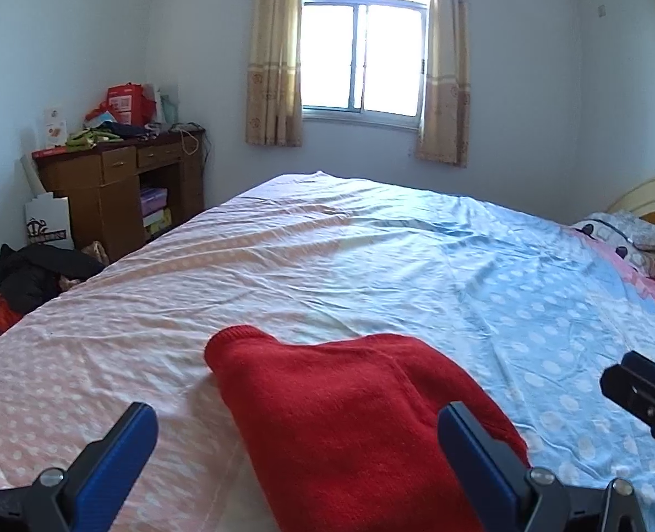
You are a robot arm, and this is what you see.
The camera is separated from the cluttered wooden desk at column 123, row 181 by 1492 mm.
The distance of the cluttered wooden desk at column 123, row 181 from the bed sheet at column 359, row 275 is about 1521 mm.
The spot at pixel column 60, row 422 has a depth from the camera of 203 mm.
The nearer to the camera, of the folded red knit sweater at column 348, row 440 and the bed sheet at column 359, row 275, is the folded red knit sweater.
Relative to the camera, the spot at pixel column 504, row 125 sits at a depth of 1942 mm.
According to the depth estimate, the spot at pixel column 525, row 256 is 783 mm from the camera.
